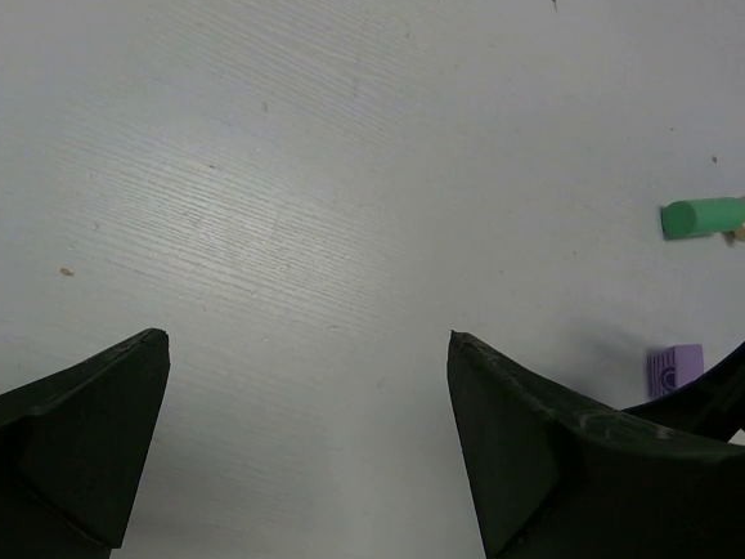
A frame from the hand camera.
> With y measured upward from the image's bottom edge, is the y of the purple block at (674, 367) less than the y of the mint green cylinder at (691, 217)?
Yes.
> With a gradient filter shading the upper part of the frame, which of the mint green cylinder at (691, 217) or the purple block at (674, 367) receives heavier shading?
The mint green cylinder.
